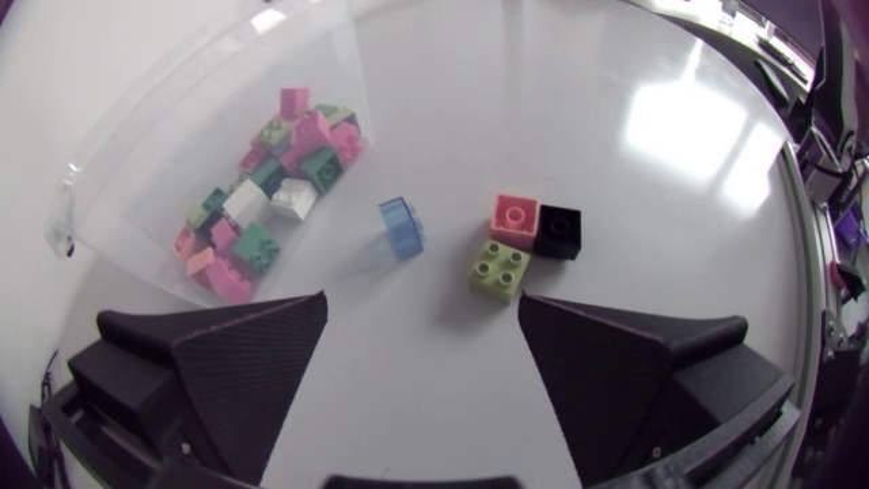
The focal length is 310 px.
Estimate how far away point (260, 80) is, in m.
0.16
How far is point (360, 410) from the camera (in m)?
0.17
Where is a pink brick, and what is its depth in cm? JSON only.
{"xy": [511, 231], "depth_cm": 20.3}
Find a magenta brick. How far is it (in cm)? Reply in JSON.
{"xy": [293, 95], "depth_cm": 19.2}
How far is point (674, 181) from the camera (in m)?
0.23
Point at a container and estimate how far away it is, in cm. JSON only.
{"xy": [164, 148], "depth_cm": 11.6}
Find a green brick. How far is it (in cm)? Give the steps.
Pixel: (503, 262)
Opposite edges: (487, 294), (508, 245)
Span in pixels = √((508 - 487)² + (294 - 245)²) = 53 px
Real span ≈ 3.5 cm
Depth = focal length · real span / span in pixels = 310 · 3.5 / 53 = 20.5 cm
